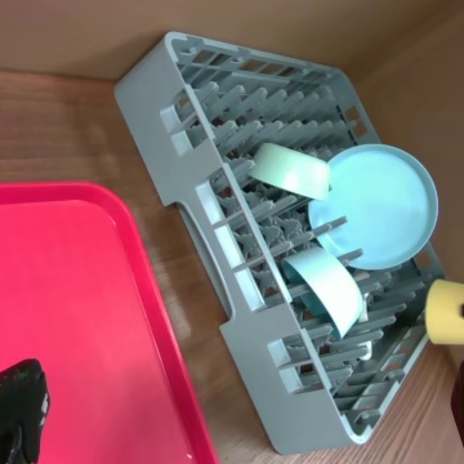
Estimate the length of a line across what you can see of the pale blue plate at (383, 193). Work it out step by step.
Actual size ≈ 15.6 cm
Edge pixels: (356, 249), (402, 151)
Apparent size = √((402 − 356)² + (249 − 151)²) = 108 px
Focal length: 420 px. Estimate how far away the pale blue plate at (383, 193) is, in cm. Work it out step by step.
Depth = focal length × actual size ÷ apparent size = 420 × 15.6 ÷ 108 = 60.7 cm
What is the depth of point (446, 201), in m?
0.836
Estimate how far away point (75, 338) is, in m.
0.359
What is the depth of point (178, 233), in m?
0.491
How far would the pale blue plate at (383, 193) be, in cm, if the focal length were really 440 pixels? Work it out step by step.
Depth = focal length × actual size ÷ apparent size = 440 × 15.6 ÷ 108 = 63.6 cm
